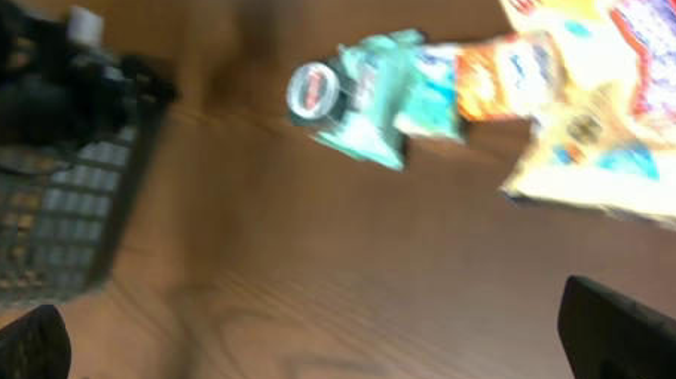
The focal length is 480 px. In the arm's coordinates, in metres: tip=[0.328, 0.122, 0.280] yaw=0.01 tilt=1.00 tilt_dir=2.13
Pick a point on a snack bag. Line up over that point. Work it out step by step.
Snack bag: at (508, 66)
Spot straight below the gripper: (589, 339)
Offset right in the image ≈ -0.005 m
Offset up in the image ≈ 0.172 m
Image right, in the arm's axes = (cos(yaw), sin(yaw)) = (cos(0.01), sin(0.01)) = (1.000, 0.010)
Image up, in the arm's axes = (-sin(yaw), cos(yaw)) = (-0.010, 1.000)
Move = offset right × image right + offset up × image up = -0.005 × (1.000, 0.010) + 0.172 × (-0.010, 1.000) = (-0.007, 0.172) m
Goal = tip + move = (0.328, 0.122) + (-0.007, 0.172) = (0.321, 0.294) m
Distance to move = √((-0.007)² + 0.172²) = 0.172 m
Lined up before the move (within 0.02 m)? 0.172 ≥ 0.02, so no
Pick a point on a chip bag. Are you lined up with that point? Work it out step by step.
Chip bag: at (638, 147)
Spot straight below the gripper: (589, 339)
Offset right in the image ≈ 0.053 m
Offset up in the image ≈ 0.095 m
Image right, in the arm's axes = (cos(yaw), sin(yaw)) = (cos(0.01), sin(0.01)) = (1.000, 0.010)
Image up, in the arm's axes = (-sin(yaw), cos(yaw)) = (-0.010, 1.000)
Move = offset right × image right + offset up × image up = 0.053 × (1.000, 0.010) + 0.095 × (-0.010, 1.000) = (0.052, 0.096) m
Goal = tip + move = (0.328, 0.122) + (0.052, 0.096) = (0.380, 0.218) m
Distance to move = √(0.052² + 0.096²) = 0.109 m
Lined up (within 0.02 m)? 0.109 ≥ 0.02, so no
